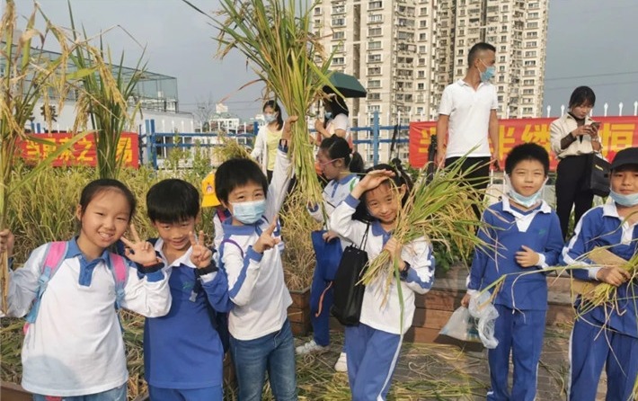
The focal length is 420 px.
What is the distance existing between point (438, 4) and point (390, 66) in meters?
15.7

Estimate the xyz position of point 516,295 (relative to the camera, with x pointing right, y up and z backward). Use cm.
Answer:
(101, -48, -212)

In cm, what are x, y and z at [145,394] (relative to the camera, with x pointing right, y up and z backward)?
(-89, -99, -212)

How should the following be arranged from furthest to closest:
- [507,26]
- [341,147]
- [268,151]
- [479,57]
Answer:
[507,26], [268,151], [479,57], [341,147]

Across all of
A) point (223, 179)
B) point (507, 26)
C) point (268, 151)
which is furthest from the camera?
point (507, 26)

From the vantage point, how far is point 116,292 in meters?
1.58

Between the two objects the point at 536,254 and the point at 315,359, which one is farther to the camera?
the point at 315,359

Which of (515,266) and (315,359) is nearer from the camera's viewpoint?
(515,266)

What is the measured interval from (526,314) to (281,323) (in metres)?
1.24

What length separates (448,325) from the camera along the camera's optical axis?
227 centimetres

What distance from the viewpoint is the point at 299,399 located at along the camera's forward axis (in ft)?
8.39

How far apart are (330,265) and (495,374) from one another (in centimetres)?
113

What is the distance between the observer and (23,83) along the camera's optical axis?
133cm

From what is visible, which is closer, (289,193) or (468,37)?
(289,193)

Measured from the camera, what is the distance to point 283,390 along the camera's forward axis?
2.00 meters

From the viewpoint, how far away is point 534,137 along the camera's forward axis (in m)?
7.26

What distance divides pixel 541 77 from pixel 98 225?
73.0 metres

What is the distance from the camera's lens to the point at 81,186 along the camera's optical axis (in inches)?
169

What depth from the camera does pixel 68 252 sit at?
1.53 metres

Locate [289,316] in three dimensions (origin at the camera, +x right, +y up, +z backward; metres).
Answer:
(-0.23, -0.91, -3.29)

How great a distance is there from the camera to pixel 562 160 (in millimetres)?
3467

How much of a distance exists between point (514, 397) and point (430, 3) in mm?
63685

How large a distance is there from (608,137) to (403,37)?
2185 inches
